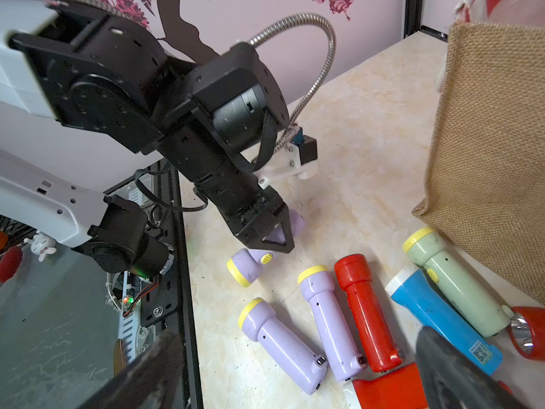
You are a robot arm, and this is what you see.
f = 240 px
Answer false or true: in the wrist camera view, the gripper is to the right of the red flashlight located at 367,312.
false
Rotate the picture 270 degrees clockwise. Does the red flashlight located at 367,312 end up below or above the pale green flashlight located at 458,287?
below
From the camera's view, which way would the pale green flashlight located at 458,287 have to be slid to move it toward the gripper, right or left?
left
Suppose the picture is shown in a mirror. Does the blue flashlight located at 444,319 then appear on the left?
yes
